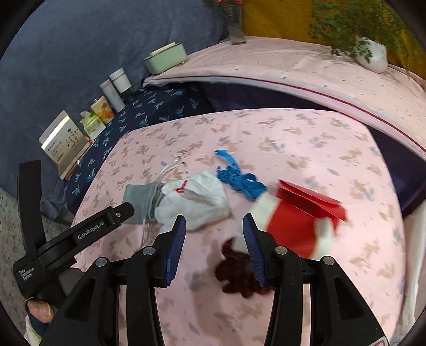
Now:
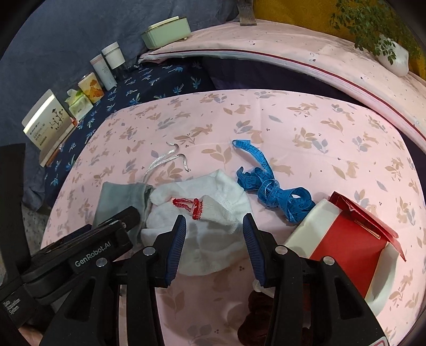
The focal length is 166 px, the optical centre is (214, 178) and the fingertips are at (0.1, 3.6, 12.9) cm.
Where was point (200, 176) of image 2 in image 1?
[194, 175]
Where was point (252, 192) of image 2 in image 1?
[226, 182]
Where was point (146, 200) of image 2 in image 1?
[159, 192]
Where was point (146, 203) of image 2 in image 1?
[159, 193]
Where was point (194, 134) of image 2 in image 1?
[190, 148]
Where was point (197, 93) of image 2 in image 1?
[193, 117]
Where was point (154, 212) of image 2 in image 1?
[164, 198]
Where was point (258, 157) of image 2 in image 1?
[230, 160]
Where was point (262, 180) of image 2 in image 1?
[231, 173]
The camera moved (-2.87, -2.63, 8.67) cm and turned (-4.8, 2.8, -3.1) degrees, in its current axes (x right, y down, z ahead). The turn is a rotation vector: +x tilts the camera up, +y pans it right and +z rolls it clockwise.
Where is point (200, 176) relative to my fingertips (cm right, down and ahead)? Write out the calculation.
Match in image 1: (194, 175)
Lens distortion: too large to triangulate
Estimated depth ≈ 15.7 cm
Right of the camera = (x − centre x) × depth ÷ focal length = (200 − 214) × 15.7 ÷ 166 = -1.3 cm
Down from the camera = (y − centre y) × depth ÷ focal length = (176 − 178) × 15.7 ÷ 166 = -0.2 cm
Offset = (right, down, depth) − fingertips = (-1.3, -0.2, 15.7) − (0.1, 3.6, 12.9) = (-1.4, -3.8, 2.8) cm
Is that point where the fingertips would close? no
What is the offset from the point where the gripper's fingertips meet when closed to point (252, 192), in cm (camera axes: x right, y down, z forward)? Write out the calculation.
Match in image 1: (226, 182)
Lens distortion: small
Corrected for the turn = (226, 182) rotated by (4.8, -2.8, 3.1) degrees = (218, 169)
Disparity in x = 218 − 252 = -34 px
Pixels from centre = 218 − 214 = 4 px
Depth = (focal length × move right − pixels from centre × move ahead) ÷ disparity = (166 × (-2.87) − 4 × 8.67) ÷ (-34) = (-476.42 − 34.68) ÷ (-34) = -511.1 ÷ (-34) = 15.0 cm
Right of the camera ≈ 3.6 cm
Down from the camera ≈ 1.3 cm
Offset = (right, down, depth) − fingertips = (3.6, 1.3, 15.0) − (0.1, 3.6, 12.9) = (3.5, -2.3, 2.1) cm
Is that point where the fingertips would close? no
